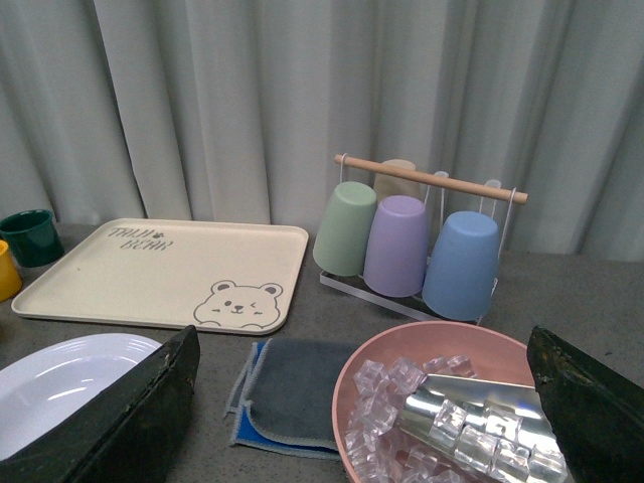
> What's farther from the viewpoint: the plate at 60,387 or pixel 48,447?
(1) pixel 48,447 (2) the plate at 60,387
(2) the plate at 60,387
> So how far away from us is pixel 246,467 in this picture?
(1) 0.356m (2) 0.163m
(1) 0.356m
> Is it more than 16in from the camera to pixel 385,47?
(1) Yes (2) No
(1) Yes
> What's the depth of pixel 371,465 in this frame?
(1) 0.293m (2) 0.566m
(1) 0.293m
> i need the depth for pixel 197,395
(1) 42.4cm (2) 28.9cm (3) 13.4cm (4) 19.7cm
(1) 42.4cm
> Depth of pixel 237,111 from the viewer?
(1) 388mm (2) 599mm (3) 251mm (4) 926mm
(2) 599mm
